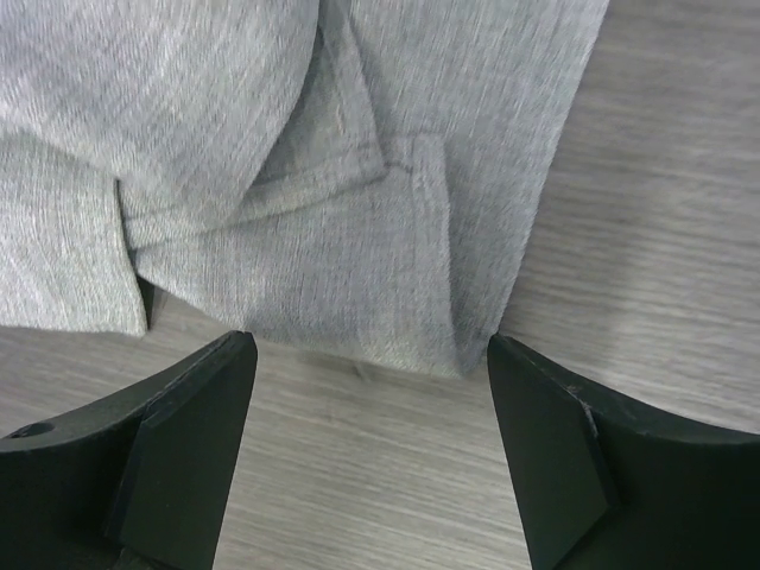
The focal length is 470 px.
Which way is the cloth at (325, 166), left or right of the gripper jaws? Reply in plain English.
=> To bring the tool in line with the cloth at (325, 166), nudge it left.
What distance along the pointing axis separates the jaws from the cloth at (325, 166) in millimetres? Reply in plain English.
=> Along the tool axis, the cloth at (325, 166) sits beyond the tool tip by 45mm.
